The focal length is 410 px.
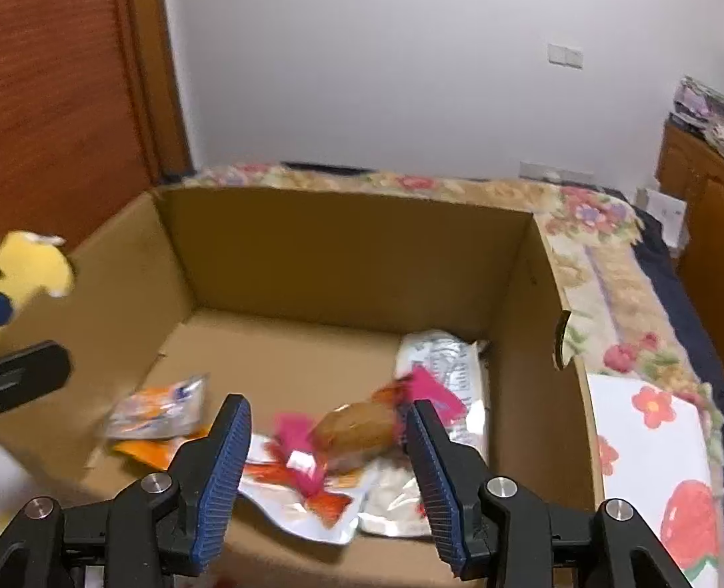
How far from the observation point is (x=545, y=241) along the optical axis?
0.230 meters

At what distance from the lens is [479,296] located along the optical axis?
30.7cm

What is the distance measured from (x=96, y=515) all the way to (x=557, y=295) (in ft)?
0.677

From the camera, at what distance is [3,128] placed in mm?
557

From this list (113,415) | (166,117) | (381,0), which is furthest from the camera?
(166,117)

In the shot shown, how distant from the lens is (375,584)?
0.093 m

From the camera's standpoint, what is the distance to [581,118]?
164.8 cm

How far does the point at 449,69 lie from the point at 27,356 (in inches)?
76.78

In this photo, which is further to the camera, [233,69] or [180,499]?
[233,69]

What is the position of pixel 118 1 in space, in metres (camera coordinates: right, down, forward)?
(-0.647, -0.820, 0.765)

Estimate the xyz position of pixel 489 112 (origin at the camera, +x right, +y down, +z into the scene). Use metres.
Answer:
(0.614, -0.856, 1.749)

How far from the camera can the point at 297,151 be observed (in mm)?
2063

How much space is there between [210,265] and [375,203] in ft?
0.521

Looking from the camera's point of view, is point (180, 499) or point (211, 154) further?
point (211, 154)

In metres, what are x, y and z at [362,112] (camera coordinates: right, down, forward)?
(0.013, -0.885, 1.869)

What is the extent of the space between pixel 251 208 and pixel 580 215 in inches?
42.28

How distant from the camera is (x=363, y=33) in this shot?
1.615 m

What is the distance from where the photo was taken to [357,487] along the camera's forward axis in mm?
222

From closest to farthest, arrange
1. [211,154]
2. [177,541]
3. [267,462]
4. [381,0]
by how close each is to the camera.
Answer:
1. [177,541]
2. [267,462]
3. [381,0]
4. [211,154]

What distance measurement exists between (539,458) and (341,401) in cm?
15.9

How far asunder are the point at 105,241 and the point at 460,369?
27.8 cm

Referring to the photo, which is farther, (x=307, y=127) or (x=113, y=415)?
(x=307, y=127)

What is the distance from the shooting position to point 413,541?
0.206 m
